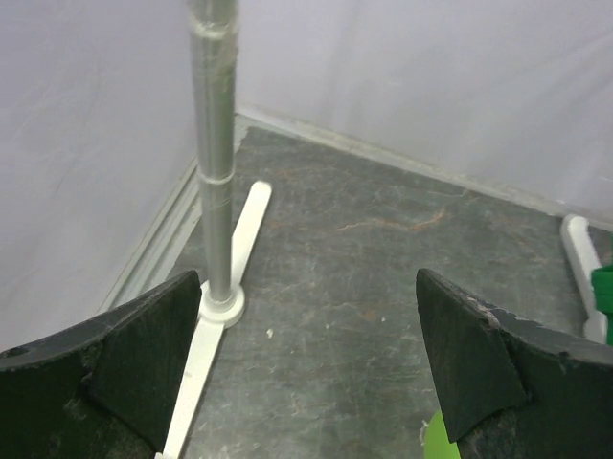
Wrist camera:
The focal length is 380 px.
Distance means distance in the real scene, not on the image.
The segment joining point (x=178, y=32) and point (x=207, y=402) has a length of 459 millimetres.
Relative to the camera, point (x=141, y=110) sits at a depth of 458 millimetres.
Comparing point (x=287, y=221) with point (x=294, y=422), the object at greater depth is point (x=287, y=221).
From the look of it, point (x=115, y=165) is 440 millimetres from the camera.
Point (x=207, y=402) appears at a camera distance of 404 millimetres.
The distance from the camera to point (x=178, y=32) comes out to 485 millimetres.
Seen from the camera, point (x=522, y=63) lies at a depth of 444 millimetres.
